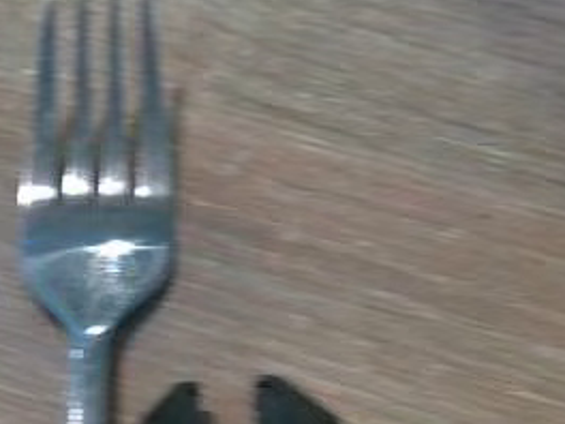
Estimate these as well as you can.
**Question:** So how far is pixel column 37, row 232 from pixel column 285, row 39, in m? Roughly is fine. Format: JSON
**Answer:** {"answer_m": 0.05}

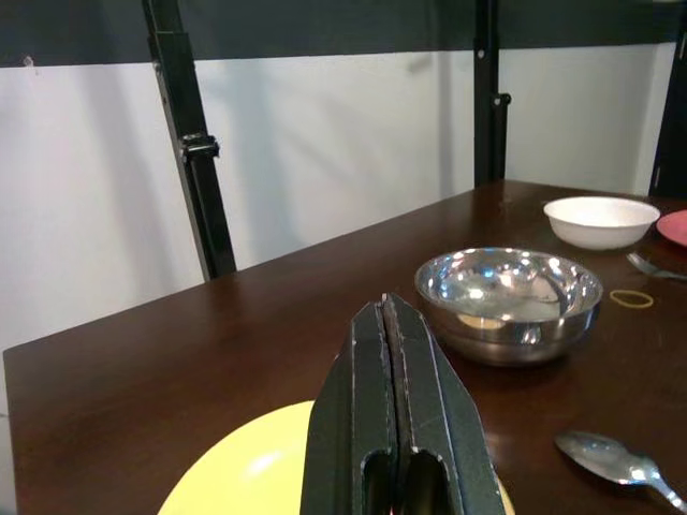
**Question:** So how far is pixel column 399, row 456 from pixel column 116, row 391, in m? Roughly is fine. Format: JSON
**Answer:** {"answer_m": 0.43}

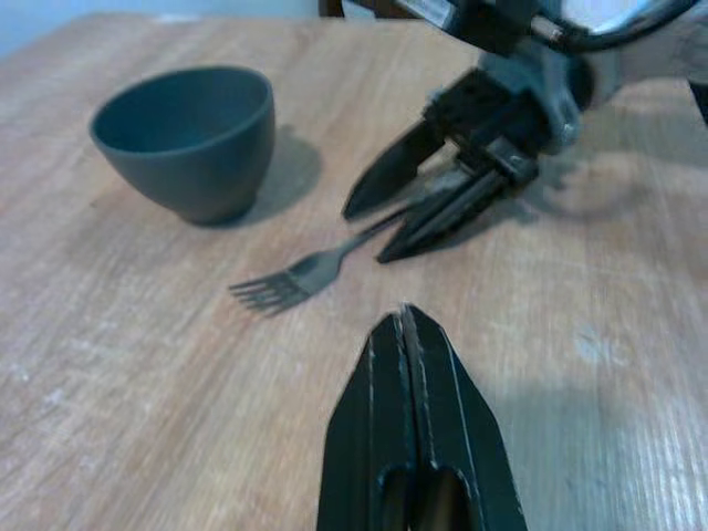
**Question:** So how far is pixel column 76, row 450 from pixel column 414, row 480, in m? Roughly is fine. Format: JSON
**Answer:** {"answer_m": 0.17}

